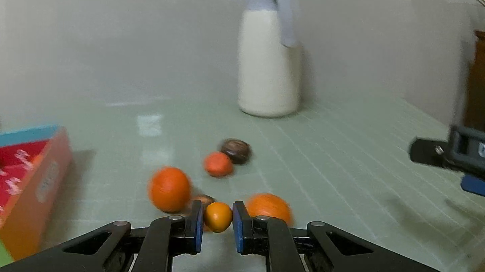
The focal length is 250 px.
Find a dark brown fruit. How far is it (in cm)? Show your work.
Pixel: (238, 150)
Opposite edges: (225, 139), (247, 160)
Apparent size = sqrt((247 - 225)**2 + (160 - 139)**2) = 30 px
True size ~ 3.9 cm
Depth = focal length * true size / apparent size = 250 * 3.9 / 30 = 32.5 cm
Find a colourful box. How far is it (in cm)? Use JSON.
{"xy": [4, 180], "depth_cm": 26.4}
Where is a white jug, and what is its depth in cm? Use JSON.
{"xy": [269, 50], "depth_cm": 42.0}
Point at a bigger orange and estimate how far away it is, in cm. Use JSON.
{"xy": [168, 188], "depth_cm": 21.8}
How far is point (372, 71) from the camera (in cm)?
58.3
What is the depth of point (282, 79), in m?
0.445
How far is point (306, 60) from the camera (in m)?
0.563
